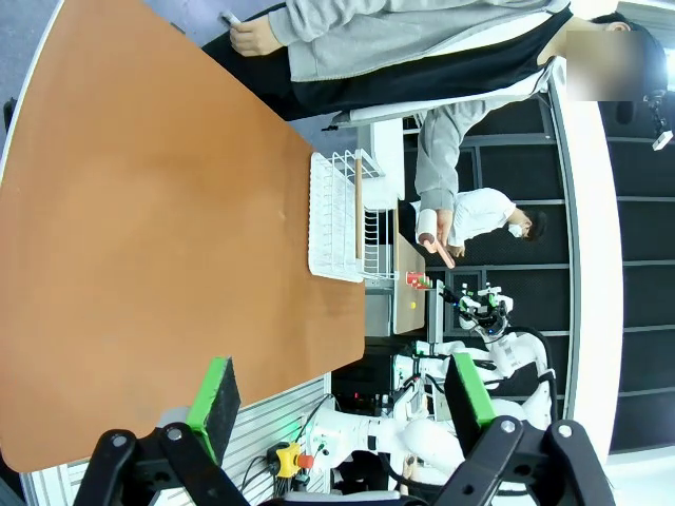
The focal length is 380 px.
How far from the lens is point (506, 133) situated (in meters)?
3.679

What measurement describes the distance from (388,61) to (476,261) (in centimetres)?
320.9

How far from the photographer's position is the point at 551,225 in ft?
11.048

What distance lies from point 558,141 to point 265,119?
3.731 m

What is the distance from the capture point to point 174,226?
19.92 inches

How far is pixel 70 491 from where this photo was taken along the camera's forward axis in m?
0.363

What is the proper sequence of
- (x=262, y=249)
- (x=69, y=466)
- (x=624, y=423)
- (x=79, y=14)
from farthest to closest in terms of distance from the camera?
(x=624, y=423)
(x=262, y=249)
(x=69, y=466)
(x=79, y=14)

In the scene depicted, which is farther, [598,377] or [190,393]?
[598,377]

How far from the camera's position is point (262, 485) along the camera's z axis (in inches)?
32.34

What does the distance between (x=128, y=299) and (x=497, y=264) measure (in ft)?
11.901

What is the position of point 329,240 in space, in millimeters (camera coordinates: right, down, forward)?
(-21, -48, 1035)

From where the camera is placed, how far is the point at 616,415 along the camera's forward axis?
9.247 ft

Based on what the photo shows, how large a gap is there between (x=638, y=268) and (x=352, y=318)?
3346mm

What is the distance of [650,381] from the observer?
8.924 ft

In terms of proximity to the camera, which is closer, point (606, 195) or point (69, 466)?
point (69, 466)

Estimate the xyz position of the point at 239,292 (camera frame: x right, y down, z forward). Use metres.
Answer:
(-0.170, 0.059, 0.651)

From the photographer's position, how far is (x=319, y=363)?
95.3 centimetres

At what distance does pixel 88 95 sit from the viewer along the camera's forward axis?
35.3 cm

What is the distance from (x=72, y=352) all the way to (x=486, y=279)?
369.2 centimetres

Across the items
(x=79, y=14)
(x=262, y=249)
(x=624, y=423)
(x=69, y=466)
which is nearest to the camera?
(x=79, y=14)

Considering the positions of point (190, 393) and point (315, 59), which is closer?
point (190, 393)

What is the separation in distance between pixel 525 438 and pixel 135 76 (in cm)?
54.6

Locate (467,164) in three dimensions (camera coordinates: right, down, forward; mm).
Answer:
(1379, -990, 3805)
